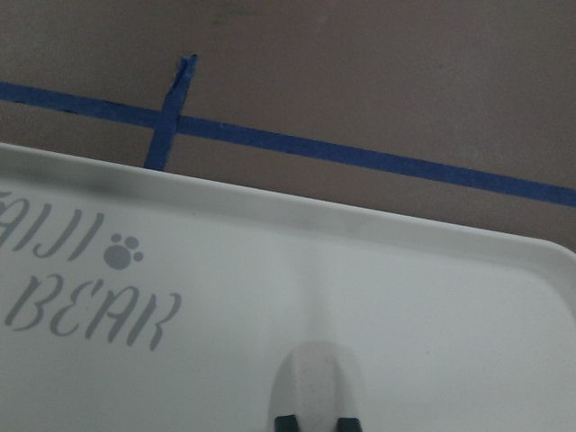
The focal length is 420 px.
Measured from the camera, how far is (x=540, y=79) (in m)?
0.23

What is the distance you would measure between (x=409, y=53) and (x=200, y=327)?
18.2 centimetres

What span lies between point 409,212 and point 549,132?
9.5 cm

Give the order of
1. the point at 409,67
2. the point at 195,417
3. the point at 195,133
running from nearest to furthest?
1. the point at 195,417
2. the point at 195,133
3. the point at 409,67

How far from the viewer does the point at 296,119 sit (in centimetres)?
21.3

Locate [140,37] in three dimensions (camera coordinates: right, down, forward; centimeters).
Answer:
(-7.9, -9.7, 22.3)

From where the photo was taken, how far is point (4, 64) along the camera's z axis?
0.21m

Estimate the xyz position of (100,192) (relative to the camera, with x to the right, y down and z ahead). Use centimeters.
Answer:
(-8.4, -1.2, 18.7)

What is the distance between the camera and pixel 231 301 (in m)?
0.18

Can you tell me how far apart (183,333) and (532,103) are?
0.21 m

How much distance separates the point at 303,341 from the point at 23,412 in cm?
10.9

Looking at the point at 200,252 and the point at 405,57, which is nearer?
the point at 200,252

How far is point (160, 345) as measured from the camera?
16.9cm

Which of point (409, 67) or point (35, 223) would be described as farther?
point (409, 67)

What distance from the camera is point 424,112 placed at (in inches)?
8.68

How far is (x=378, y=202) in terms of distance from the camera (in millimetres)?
201

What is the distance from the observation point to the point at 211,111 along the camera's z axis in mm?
211

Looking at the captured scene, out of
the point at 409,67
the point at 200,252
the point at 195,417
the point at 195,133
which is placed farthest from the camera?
the point at 409,67

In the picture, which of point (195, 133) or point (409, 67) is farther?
point (409, 67)

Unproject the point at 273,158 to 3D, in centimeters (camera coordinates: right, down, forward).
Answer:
(-0.7, -2.9, 20.5)

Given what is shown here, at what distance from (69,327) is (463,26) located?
256 millimetres

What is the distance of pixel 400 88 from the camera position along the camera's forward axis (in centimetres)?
22.5

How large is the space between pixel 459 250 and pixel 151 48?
186mm
